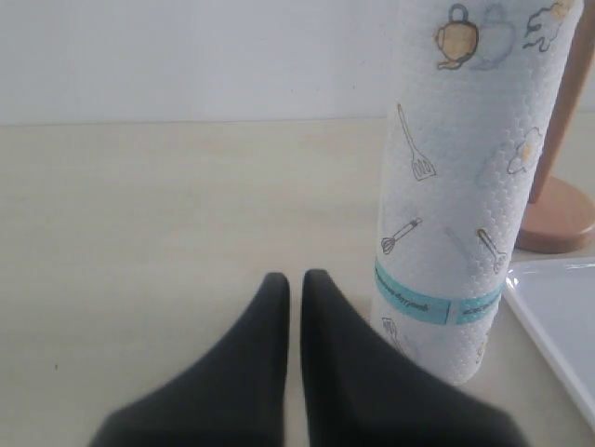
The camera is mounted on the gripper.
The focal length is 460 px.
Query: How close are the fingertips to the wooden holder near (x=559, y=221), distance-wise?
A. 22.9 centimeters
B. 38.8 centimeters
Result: B
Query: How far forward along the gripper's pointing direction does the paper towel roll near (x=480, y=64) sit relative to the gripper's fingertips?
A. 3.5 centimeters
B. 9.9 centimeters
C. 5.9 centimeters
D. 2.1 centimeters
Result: B
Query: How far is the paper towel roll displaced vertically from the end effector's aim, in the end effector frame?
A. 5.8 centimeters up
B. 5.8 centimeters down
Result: A
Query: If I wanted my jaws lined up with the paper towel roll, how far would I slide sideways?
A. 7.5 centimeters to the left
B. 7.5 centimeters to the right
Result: B
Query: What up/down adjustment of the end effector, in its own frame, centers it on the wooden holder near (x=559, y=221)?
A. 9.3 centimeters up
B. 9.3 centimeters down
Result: B
